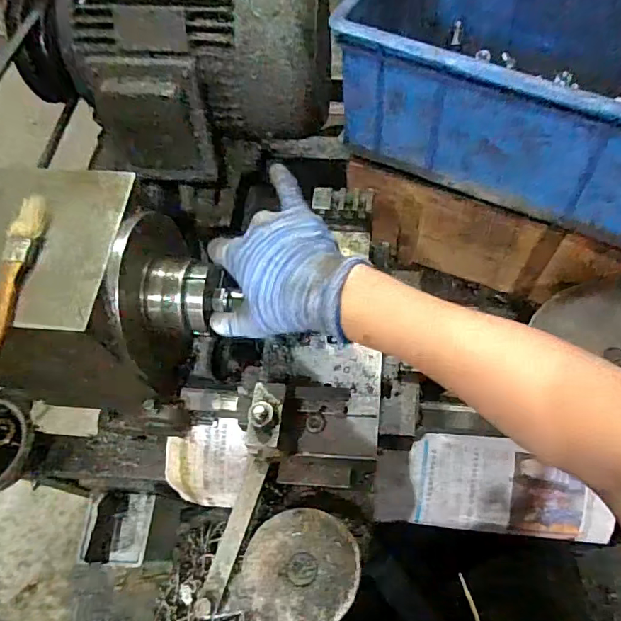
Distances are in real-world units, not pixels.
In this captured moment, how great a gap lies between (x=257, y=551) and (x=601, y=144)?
473mm

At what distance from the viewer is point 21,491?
138.2 centimetres

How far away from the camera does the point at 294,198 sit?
0.401 m

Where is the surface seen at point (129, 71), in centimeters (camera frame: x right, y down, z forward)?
(-19.5, -25.5, 59.9)

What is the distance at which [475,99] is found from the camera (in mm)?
475

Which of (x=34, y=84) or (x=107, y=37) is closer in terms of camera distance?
(x=107, y=37)

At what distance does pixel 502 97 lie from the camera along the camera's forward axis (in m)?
0.456

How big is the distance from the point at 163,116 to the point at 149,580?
107.7 cm

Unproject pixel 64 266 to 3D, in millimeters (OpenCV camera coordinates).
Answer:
(-194, -31, 420)

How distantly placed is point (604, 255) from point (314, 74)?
1.339 ft

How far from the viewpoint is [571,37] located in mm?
640

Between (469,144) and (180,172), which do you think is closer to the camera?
(469,144)

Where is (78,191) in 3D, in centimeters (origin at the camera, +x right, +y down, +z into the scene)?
(-19.2, -9.6, 45.0)

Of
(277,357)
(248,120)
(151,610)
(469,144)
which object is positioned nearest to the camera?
(277,357)

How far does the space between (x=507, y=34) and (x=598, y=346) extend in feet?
1.460

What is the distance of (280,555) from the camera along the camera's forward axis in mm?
397

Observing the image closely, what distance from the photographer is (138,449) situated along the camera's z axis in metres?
0.653

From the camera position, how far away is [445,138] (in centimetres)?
53.0

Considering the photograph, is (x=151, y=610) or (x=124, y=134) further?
(x=151, y=610)

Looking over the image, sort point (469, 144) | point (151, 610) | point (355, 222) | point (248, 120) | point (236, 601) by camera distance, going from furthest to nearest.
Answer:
point (151, 610), point (248, 120), point (355, 222), point (469, 144), point (236, 601)

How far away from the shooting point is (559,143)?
1.506 feet

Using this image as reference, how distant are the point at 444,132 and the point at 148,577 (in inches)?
47.09

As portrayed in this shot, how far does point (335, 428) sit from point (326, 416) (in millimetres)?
15
